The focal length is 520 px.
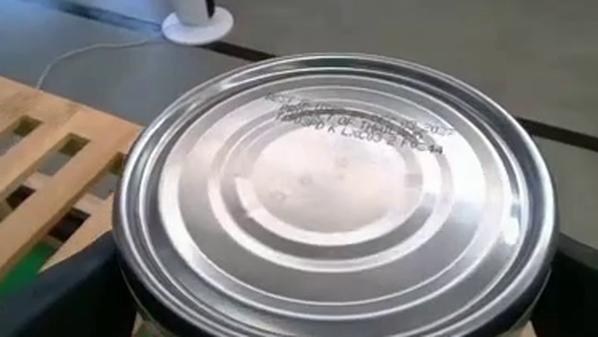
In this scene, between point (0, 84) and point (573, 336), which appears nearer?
point (573, 336)

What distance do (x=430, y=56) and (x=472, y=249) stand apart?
199.1 cm

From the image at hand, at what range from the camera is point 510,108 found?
1.74 metres

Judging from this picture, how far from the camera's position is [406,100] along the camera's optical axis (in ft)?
0.35

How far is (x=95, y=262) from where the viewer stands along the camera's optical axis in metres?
0.09

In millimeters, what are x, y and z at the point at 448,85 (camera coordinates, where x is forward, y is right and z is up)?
(111, 32, 18)

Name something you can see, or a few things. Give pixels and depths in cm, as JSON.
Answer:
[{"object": "silver tin", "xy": [332, 233], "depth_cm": 8.6}]

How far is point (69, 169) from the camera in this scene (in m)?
0.19

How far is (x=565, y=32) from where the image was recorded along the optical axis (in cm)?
206.1

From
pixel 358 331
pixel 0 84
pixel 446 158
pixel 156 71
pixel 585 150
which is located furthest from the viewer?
pixel 156 71

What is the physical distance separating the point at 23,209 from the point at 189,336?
0.439 feet

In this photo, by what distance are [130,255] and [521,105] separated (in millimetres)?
1850

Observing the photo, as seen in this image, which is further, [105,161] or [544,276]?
[105,161]

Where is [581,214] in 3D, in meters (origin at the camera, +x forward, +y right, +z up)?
(1.415, 0.758, -0.123)

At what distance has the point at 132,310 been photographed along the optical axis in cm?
9.8

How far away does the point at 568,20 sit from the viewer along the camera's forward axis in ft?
6.99

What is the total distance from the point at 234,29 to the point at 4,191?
2061 millimetres

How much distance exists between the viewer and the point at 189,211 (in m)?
0.09
